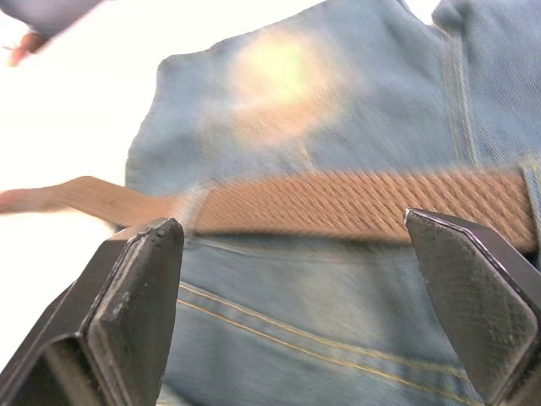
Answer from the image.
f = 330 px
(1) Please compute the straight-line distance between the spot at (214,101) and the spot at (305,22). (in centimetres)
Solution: 10.9
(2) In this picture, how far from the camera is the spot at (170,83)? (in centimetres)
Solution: 34.2
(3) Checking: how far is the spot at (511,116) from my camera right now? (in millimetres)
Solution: 151
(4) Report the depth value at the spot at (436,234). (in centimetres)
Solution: 8.5
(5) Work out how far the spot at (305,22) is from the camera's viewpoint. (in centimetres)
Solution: 29.7
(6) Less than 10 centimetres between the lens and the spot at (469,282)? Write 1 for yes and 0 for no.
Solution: 1
